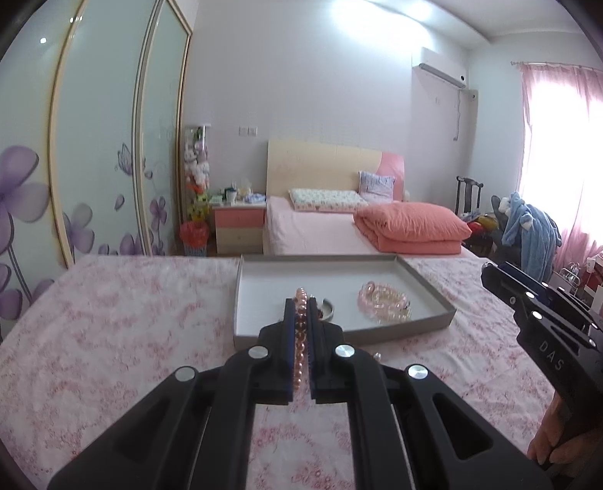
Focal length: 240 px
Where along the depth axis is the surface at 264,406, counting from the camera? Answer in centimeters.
About 19.1 centimeters.

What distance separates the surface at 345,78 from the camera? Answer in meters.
About 1.948 meters.

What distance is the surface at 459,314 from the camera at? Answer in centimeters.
About 33.7 centimeters.

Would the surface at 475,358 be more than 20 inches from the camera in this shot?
No.

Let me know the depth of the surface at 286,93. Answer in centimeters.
About 193.5 centimeters.

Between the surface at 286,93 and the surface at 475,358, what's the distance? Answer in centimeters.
About 237.1 centimeters.

